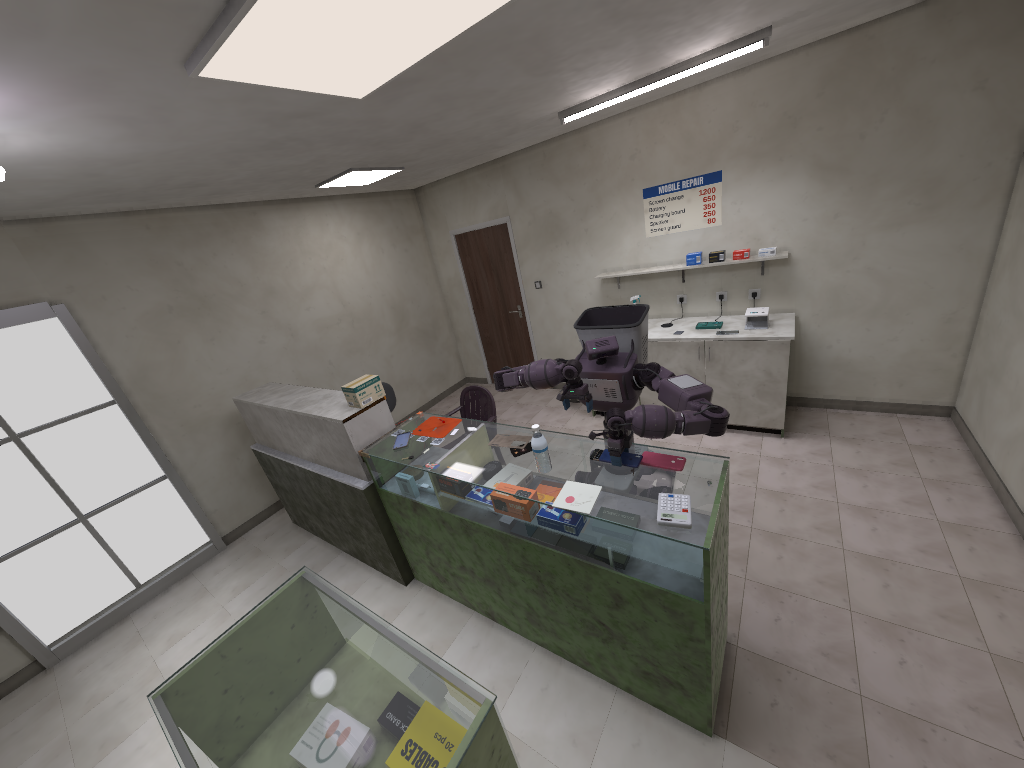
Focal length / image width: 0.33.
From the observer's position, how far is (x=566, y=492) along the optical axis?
55.86 inches

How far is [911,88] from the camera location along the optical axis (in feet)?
7.374

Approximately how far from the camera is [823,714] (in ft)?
4.779

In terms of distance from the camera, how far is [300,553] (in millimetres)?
2926

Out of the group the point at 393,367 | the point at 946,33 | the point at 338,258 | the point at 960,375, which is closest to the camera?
the point at 946,33

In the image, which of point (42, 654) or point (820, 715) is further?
point (42, 654)

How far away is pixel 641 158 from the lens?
315.2 centimetres

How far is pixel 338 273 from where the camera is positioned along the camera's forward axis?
3.878m

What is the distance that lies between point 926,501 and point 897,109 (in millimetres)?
2368

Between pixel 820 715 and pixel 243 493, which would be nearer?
pixel 820 715

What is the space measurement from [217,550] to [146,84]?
328.6 centimetres

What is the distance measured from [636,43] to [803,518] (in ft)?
8.919

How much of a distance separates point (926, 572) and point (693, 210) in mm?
2719

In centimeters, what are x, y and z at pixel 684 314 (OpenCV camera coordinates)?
(159.9, -64.4, 349.9)

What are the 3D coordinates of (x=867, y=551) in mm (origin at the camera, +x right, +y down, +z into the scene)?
(1886, 888, 2002)

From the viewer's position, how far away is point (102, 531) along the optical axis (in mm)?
2653

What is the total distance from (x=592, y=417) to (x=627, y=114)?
266.6cm

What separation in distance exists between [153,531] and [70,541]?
417mm

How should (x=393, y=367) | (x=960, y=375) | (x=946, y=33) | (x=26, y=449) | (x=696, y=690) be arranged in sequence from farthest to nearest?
(x=393, y=367), (x=960, y=375), (x=26, y=449), (x=946, y=33), (x=696, y=690)

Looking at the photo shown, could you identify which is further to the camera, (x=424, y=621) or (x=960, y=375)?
(x=960, y=375)

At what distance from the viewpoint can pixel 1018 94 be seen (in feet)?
6.764

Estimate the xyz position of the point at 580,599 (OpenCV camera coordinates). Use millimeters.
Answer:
(280, 882, 1544)

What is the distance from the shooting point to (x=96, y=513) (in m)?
2.605
